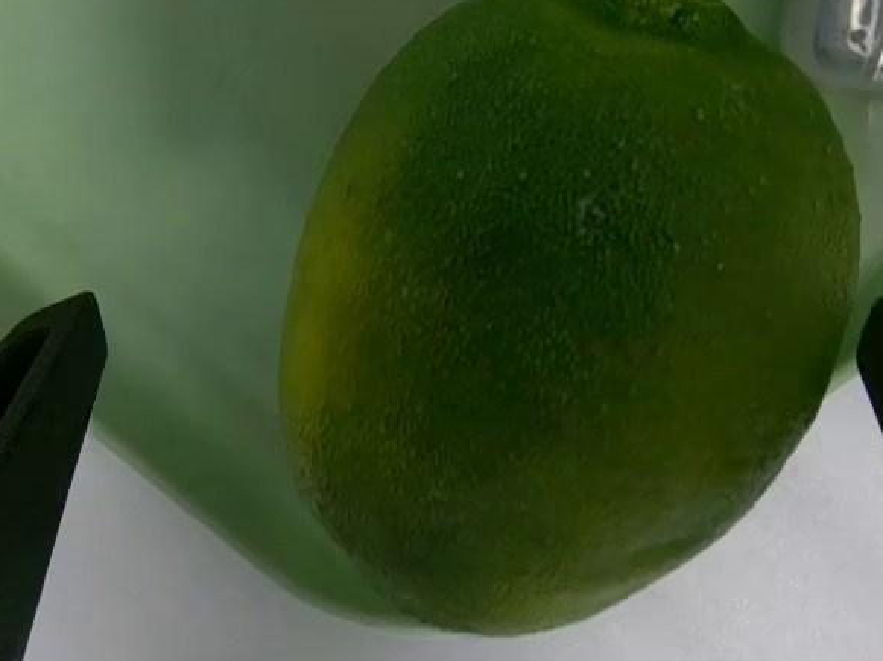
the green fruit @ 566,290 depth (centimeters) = 9.3
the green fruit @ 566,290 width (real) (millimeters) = 73
